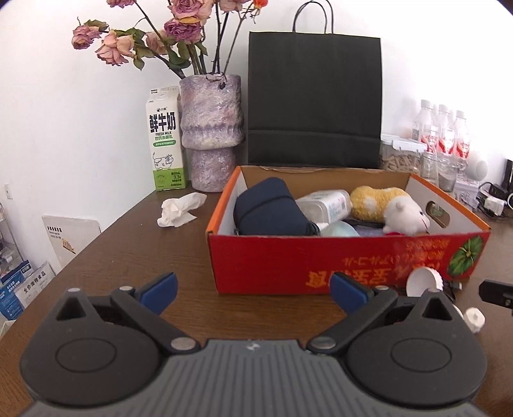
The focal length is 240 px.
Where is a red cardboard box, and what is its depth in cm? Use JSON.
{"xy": [289, 257], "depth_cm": 20.0}
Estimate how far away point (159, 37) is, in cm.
34.9
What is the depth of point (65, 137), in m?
0.609
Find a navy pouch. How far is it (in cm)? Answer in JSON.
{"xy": [269, 208], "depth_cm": 24.9}
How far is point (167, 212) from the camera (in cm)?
37.5
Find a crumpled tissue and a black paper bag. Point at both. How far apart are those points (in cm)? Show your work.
Crumpled tissue: pixel (180, 208), depth ≈ 38.4 cm
Black paper bag: pixel (314, 96), depth ≈ 38.9 cm
Difference across the image ≈ 31.1 cm
Depth difference = 38.9 - 38.4 = 0.5 cm
Distance = √(difference across the image² + depth difference²) = √(31.1² + 0.5²) = 31.1 cm
